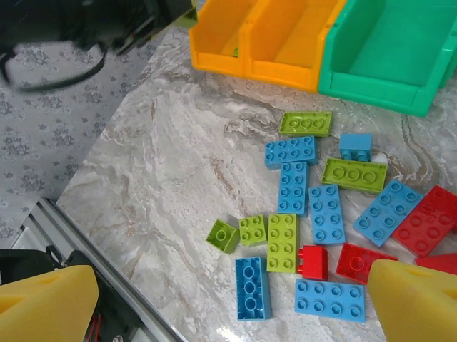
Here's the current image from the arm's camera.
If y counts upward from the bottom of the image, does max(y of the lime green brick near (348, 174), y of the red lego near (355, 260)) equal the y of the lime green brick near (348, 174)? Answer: yes
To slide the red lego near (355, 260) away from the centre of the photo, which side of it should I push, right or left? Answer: left
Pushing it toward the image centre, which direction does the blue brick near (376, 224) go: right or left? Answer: left
